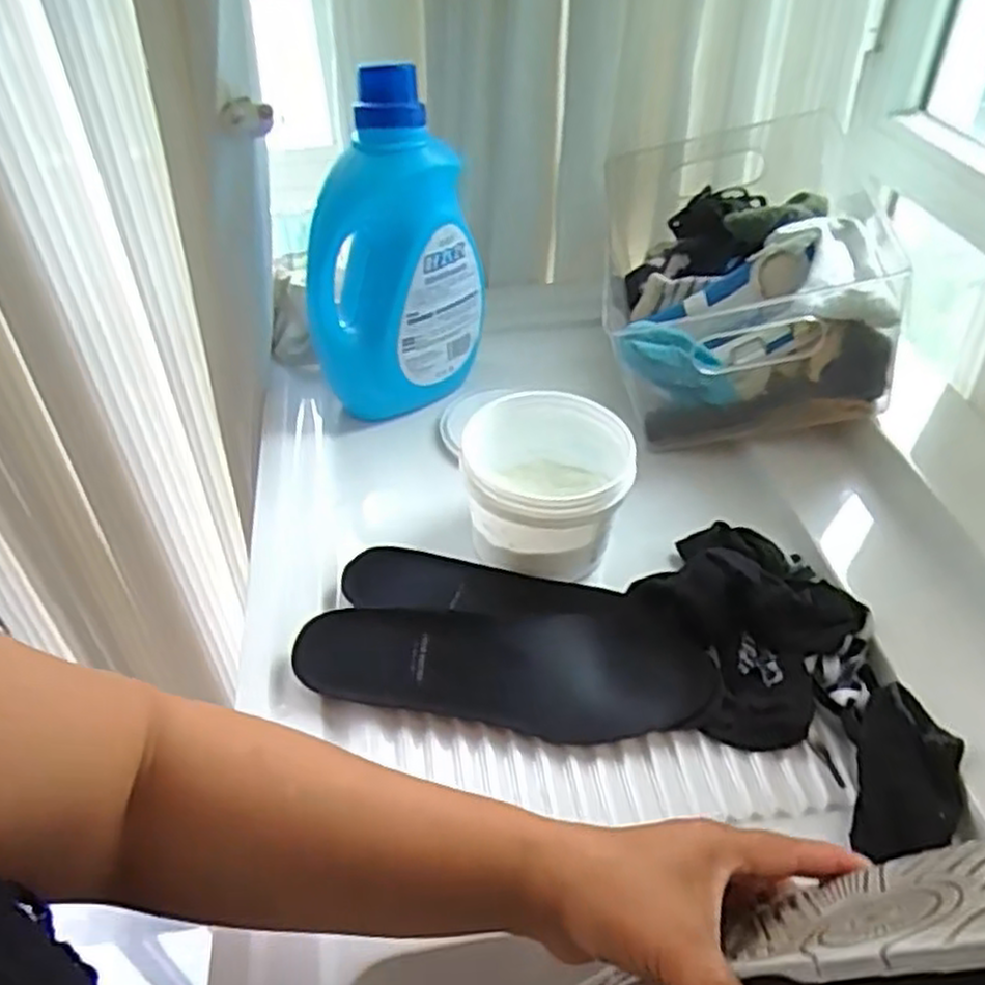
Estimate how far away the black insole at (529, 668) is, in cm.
54.2
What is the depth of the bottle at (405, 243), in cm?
71.8
